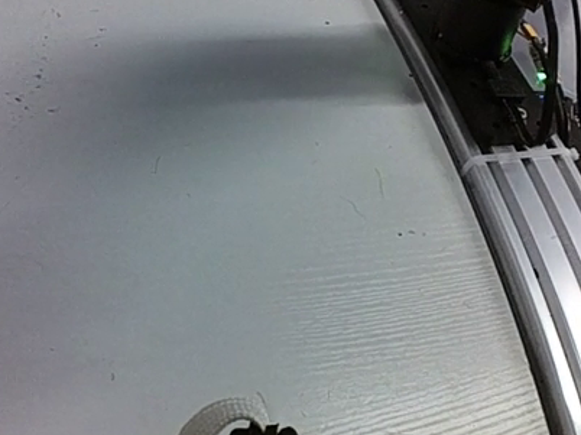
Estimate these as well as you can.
- lens-to-spot at (377, 205) distance (centimeters): 29.5
- lens-to-spot at (464, 325) distance (centimeters): 25.9
- lens-to-spot at (208, 389) distance (centimeters): 22.7
- lens-to-spot at (230, 262) distance (centimeters): 26.5
- lens-to-spot at (534, 110) distance (centimeters): 33.4
- lens-to-spot at (112, 159) distance (centimeters): 29.2
- depth of the spot at (528, 83) (centimeters): 34.8
- d(the spot at (208, 389), the spot at (112, 159)) (centimeters): 15.4
